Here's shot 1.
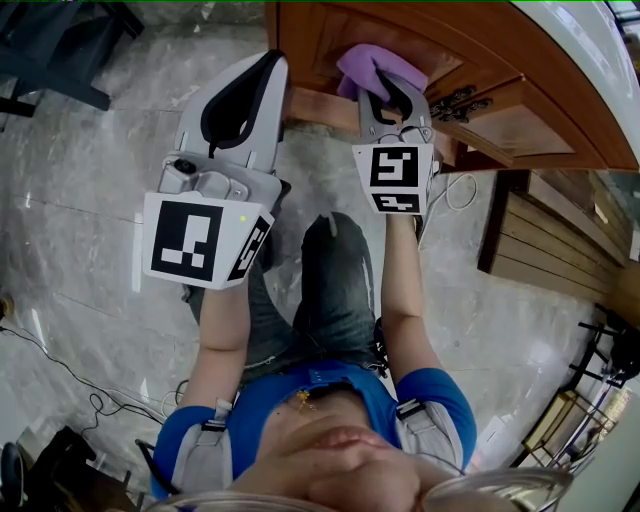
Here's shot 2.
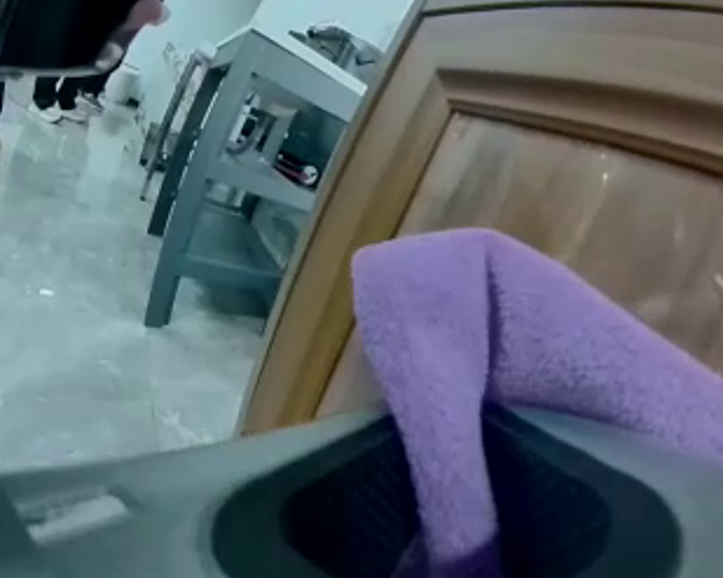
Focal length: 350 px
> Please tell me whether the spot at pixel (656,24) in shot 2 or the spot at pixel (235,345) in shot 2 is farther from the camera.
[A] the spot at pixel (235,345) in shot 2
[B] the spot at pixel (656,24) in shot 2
A
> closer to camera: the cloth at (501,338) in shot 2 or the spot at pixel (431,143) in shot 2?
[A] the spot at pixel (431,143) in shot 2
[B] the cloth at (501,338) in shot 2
B
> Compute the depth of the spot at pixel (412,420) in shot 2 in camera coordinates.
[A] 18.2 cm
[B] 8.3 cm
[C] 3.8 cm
B
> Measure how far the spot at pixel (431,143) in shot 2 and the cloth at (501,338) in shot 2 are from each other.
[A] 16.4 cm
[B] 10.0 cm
B
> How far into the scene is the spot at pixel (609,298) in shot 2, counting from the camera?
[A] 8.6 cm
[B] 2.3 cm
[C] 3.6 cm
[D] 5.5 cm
A
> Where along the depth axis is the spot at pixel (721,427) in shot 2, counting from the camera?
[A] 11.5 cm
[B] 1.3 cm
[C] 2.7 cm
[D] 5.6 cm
D
